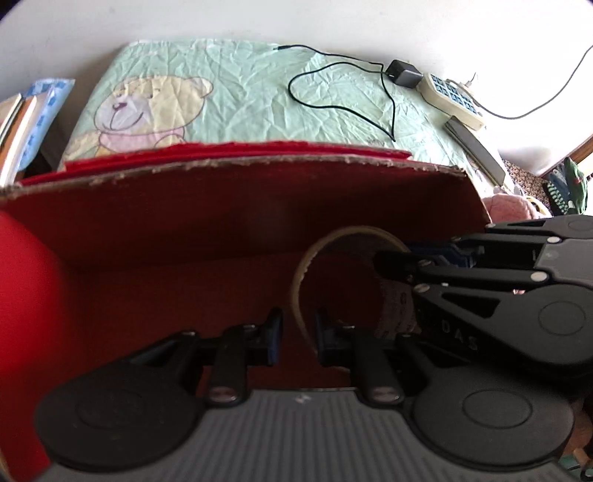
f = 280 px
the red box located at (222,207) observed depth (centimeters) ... 14.1
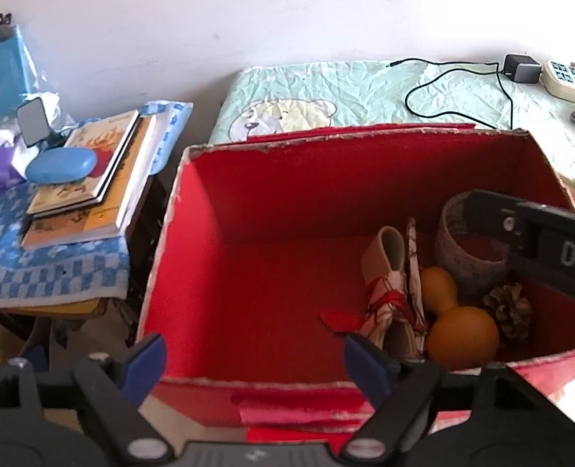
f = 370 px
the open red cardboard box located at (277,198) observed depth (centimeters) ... 32.2
